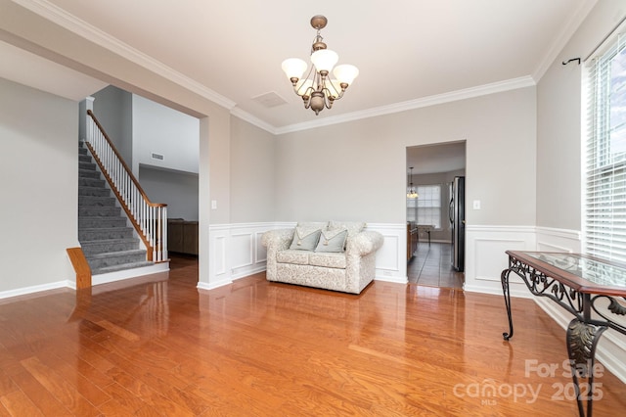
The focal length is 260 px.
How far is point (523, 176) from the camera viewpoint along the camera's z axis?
3.23 metres

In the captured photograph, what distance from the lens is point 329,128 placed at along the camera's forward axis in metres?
4.56

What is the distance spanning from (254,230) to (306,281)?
1466 millimetres

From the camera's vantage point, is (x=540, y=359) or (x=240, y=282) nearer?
(x=540, y=359)

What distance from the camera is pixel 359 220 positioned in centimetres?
427

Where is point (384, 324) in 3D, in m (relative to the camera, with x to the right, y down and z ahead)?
(0.68, 1.10, 2.43)

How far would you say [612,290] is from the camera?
1.09m

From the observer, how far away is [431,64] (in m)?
2.88

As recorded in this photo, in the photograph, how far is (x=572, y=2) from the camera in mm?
2057

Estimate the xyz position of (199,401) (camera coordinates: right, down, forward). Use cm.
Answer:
(-63, 107, 142)

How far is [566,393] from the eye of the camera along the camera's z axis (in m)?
1.50

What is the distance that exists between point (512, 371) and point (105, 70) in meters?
4.18

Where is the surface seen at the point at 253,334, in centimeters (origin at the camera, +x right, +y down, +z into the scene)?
(-51, 109, 222)

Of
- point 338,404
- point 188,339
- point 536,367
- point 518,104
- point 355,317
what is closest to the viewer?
point 338,404

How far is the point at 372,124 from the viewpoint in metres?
4.18

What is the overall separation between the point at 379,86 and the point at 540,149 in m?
2.06

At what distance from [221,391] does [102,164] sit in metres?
5.74

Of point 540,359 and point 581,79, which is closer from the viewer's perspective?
point 540,359

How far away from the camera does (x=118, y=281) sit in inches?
154

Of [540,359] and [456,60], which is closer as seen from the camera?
[540,359]

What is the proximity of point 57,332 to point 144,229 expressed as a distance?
2701 mm

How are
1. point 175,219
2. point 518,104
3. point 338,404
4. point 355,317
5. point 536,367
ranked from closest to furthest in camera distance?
point 338,404, point 536,367, point 355,317, point 518,104, point 175,219

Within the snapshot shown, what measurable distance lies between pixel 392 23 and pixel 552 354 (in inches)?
115
